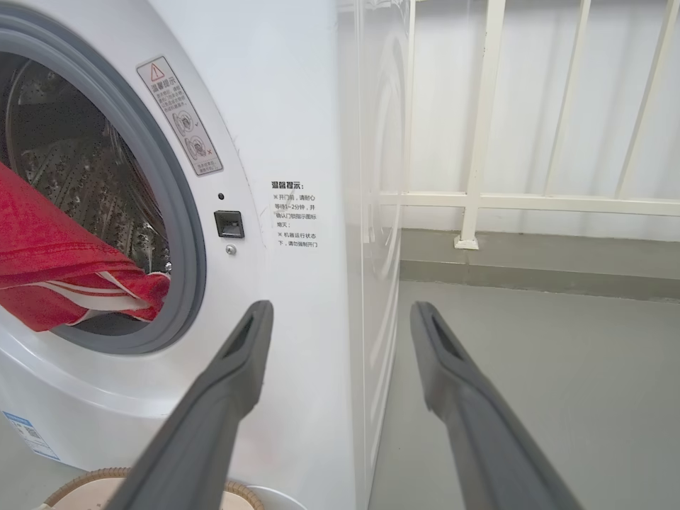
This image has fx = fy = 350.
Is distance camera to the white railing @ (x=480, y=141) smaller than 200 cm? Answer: yes
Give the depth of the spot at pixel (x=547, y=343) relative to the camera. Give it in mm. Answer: 787 mm
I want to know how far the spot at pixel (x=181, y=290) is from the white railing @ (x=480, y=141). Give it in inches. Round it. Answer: 33 in
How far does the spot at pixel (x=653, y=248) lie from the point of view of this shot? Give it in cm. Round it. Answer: 105 cm
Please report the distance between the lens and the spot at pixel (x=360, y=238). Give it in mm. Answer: 262 mm
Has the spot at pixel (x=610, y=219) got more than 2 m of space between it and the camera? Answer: no
